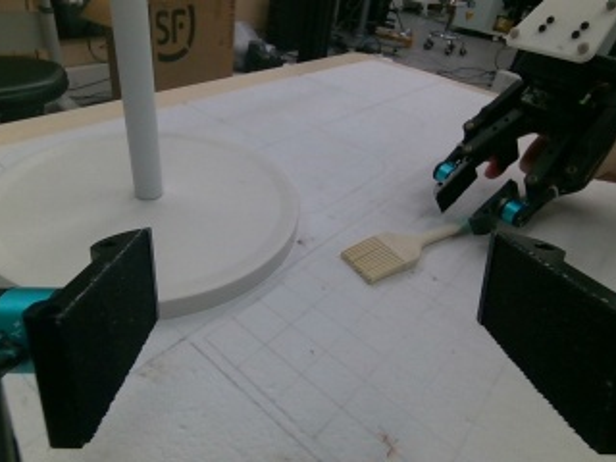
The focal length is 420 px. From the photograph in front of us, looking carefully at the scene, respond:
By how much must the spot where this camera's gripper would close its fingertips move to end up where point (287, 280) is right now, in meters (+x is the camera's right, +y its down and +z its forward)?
(-0.014, 0.022, 0.134)

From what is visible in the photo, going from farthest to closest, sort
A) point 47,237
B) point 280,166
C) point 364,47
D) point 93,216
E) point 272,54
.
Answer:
point 364,47
point 272,54
point 280,166
point 93,216
point 47,237

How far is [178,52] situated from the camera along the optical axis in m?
1.694

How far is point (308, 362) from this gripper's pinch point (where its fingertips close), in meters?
0.106

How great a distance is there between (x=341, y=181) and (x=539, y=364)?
0.281 meters

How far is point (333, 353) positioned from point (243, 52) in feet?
8.588

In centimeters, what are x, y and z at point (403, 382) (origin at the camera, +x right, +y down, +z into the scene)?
(4.5, 7.3, 20.4)

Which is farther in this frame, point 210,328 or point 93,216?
point 93,216

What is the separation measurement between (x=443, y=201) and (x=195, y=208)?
0.183m

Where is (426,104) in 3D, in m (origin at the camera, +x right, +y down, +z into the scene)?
(0.155, -0.167, 0.564)

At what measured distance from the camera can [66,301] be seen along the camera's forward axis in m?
0.065

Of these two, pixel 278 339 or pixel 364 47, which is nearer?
pixel 278 339

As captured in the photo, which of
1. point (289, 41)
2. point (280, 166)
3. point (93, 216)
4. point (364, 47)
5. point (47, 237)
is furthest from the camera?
point (364, 47)

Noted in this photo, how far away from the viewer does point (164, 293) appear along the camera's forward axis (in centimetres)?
20.9

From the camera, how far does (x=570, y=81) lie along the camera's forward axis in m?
0.284

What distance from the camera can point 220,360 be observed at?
19.6 cm

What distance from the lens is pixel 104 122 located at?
0.387 meters

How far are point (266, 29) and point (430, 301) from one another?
10.999 feet

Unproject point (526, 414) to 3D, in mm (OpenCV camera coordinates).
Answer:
(101, 86, 201)

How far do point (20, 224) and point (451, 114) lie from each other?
19.46 inches

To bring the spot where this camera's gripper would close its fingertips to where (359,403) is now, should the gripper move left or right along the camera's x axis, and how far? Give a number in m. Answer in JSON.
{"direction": "right", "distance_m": 0.022}

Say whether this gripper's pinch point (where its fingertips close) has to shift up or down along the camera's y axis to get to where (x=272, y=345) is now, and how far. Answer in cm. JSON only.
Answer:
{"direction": "down", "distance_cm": 5.0}

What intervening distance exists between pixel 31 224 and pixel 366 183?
0.250m

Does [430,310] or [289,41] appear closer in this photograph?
[430,310]

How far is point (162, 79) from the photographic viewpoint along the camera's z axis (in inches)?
66.08

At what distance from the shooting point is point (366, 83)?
24.01 inches

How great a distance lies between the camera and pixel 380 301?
247mm
